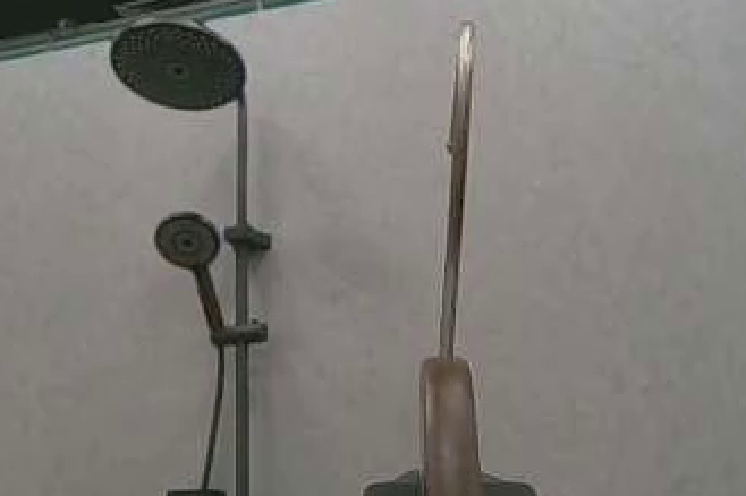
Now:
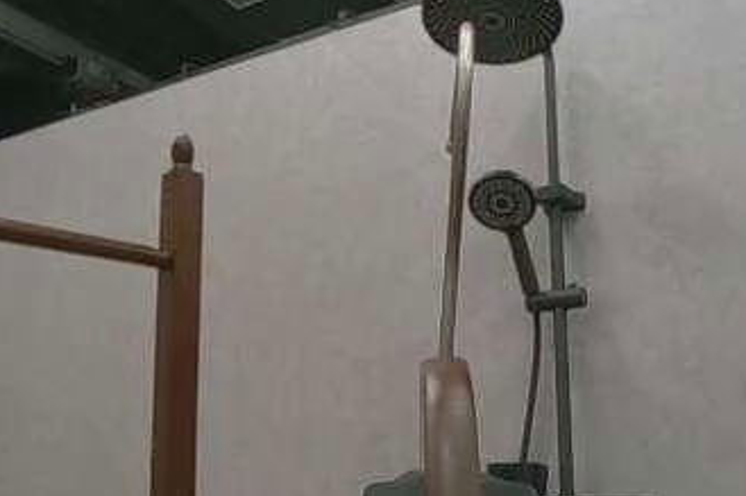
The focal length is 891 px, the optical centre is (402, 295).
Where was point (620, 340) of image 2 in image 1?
[297, 373]
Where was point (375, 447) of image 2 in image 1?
[59, 476]
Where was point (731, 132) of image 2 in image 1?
[400, 187]
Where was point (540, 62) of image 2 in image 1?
[234, 108]
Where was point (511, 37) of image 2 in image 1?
[196, 88]
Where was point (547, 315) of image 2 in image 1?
[231, 349]
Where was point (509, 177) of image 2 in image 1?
[194, 218]
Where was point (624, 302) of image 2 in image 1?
[303, 337]
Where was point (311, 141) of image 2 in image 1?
[4, 164]
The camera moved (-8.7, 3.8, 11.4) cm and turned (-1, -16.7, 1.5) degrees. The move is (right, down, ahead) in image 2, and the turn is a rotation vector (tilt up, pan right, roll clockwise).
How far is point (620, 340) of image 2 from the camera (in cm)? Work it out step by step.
Same point in image 1: (297, 373)
Lens distortion: small
With the camera's turn undone = (297, 373) rotated by (1, 16.7, -1.5) degrees = (561, 357)
Shift in x = 561 - 620 = -59 px
Pixels from centre = 561 - 402 = 159 px
Depth = (focal length * move right - pixels from centre * move ahead) / shift = (891 * (-8.7) - 159 * 11.4) / (-59) = (-7751.7 - 1812.6) / (-59) = -9564.3 / (-59) = 162.1 cm
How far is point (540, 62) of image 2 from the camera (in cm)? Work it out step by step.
Same point in image 1: (234, 108)
Lens distortion: small
With the camera's turn undone = (234, 108) rotated by (1, 16.7, -1.5) degrees = (491, 95)
Shift in x = 491 - 540 = -49 px
Pixels from centre = 491 - 402 = 89 px
Depth = (focal length * move right - pixels from centre * move ahead) / shift = (891 * (-8.7) - 89 * 11.4) / (-49) = (-7751.7 - 1014.6) / (-49) = -8766.3 / (-49) = 178.9 cm
